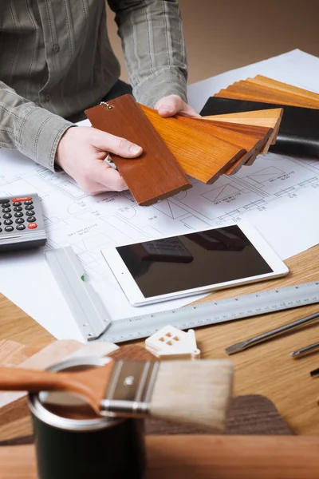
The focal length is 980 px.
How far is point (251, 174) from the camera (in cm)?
132.2
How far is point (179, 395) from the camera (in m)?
0.777
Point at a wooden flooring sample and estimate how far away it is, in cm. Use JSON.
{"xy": [153, 156], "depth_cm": 122.4}
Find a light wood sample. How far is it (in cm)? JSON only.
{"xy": [194, 147], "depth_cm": 124.1}
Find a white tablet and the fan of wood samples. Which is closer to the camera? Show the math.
White tablet: pixel (193, 263), depth: about 112.4 cm
Fan of wood samples: pixel (183, 144), depth: about 124.9 cm
Comparison: 112.4 < 124.9
Closer: white tablet
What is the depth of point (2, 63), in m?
1.485
